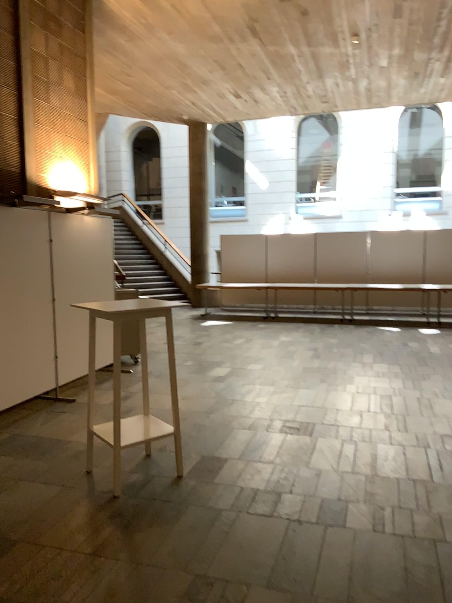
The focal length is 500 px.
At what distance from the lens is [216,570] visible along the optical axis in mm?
2404

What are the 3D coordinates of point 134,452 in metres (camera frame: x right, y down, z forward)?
(-0.68, 1.17, 3.74)

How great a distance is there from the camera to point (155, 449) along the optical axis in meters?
3.79

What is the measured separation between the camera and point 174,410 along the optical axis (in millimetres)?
3408

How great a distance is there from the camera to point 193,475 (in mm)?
3404

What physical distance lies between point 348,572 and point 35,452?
8.15 feet

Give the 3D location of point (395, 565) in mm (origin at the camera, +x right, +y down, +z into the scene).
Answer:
(827, 1311, 2434)

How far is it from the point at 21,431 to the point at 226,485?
2.01 m

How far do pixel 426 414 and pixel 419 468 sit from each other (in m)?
1.14

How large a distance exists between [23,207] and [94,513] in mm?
2920

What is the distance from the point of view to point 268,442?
3961 mm

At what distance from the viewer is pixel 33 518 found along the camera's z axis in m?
2.88

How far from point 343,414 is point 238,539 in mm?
2185

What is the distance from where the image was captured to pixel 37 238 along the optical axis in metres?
4.85

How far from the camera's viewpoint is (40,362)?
16.2 feet

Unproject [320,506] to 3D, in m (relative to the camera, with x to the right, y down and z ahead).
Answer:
(0.57, 1.26, 2.99)

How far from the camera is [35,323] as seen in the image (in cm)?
485
